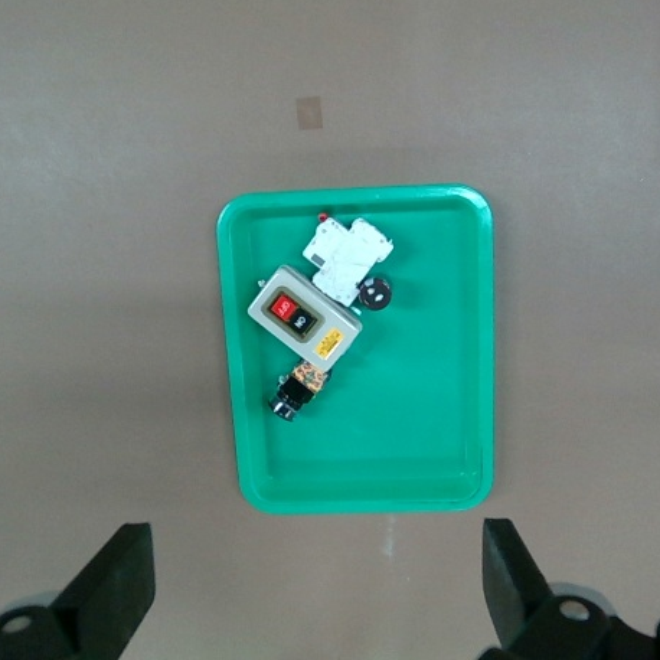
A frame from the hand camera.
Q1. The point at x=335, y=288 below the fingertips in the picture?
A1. No.

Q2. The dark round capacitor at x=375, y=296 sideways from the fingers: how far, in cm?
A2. About 2.7 centimetres to the right.

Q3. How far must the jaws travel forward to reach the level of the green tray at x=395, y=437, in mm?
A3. The green tray at x=395, y=437 is 424 millimetres ahead.

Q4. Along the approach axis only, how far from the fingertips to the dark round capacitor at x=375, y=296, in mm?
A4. I'd say 360 millimetres.

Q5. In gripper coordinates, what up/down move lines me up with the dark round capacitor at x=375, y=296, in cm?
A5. Go 5.3 centimetres up.

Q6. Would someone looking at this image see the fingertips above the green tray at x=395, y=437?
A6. No.

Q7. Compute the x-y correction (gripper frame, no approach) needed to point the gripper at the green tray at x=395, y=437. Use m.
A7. Move the gripper 0.051 metres to the right and 0.100 metres down.

